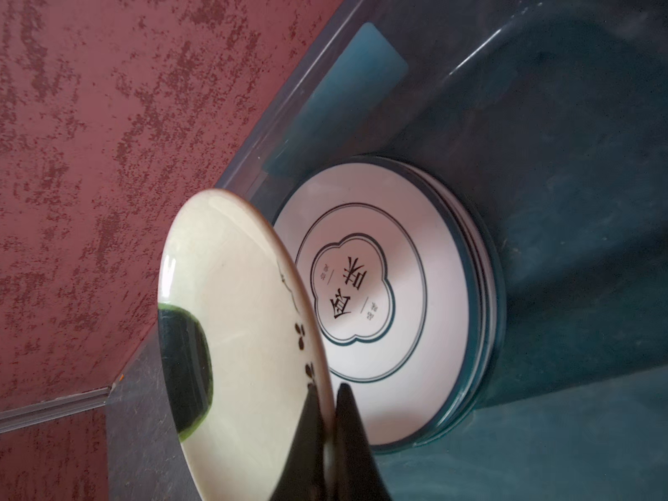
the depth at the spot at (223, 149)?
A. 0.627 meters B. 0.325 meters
B
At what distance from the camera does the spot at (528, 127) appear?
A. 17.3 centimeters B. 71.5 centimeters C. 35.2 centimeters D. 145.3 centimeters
A
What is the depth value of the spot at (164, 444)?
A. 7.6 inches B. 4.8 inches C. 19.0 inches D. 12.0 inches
C
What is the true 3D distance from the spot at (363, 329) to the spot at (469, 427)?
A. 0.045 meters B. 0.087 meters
B
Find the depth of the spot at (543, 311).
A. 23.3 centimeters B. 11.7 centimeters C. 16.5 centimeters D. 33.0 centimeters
C
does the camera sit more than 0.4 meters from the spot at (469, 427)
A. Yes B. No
B
